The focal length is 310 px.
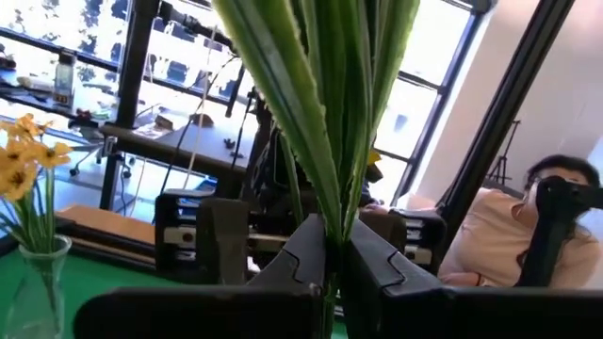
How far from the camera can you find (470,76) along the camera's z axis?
2804 mm

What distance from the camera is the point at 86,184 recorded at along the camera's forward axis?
2366 mm

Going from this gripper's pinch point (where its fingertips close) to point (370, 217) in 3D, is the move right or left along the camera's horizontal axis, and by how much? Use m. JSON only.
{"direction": "right", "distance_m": 0.027}

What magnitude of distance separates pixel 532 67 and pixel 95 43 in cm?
330.1

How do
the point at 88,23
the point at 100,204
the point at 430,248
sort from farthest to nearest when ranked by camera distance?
1. the point at 88,23
2. the point at 100,204
3. the point at 430,248

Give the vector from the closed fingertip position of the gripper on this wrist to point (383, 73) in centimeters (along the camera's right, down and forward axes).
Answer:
(1.1, -4.5, -3.0)

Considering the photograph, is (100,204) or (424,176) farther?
(424,176)

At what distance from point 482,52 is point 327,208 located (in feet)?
10.759

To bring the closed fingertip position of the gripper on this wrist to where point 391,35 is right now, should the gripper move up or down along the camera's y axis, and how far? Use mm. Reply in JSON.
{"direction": "up", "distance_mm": 54}

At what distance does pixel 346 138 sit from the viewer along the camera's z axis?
83 millimetres

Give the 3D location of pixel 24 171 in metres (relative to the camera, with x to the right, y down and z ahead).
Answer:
(-0.257, -0.001, 0.276)

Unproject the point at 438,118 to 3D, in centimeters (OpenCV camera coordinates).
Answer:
(140.3, -57.0, 317.8)

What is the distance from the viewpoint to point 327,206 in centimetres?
8.5

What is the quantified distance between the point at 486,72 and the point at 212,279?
325.4 cm

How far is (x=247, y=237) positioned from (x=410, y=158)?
11.345ft

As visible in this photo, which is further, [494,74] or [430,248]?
[494,74]

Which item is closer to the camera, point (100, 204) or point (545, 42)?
point (545, 42)

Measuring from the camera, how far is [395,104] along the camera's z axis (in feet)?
10.593

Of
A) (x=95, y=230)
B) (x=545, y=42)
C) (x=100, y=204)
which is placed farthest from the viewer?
(x=100, y=204)

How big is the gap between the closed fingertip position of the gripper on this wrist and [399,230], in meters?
0.075

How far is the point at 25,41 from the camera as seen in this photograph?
8.661ft

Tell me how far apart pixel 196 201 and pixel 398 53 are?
0.481ft

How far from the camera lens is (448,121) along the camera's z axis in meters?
2.949

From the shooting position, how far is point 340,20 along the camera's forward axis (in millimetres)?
71

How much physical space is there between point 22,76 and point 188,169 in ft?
5.316

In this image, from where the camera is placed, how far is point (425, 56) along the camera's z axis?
9.917 ft

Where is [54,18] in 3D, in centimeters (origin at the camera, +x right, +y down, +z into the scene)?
(-216.6, -133.7, 261.7)
